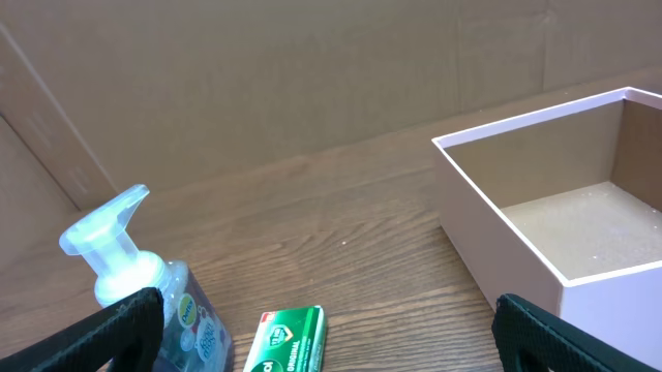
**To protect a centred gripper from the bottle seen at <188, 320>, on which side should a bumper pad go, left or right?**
left

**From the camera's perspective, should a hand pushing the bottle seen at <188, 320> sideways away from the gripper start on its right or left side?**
right

